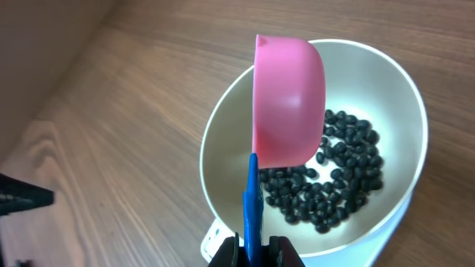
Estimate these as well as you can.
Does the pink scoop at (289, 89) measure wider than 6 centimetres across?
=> No
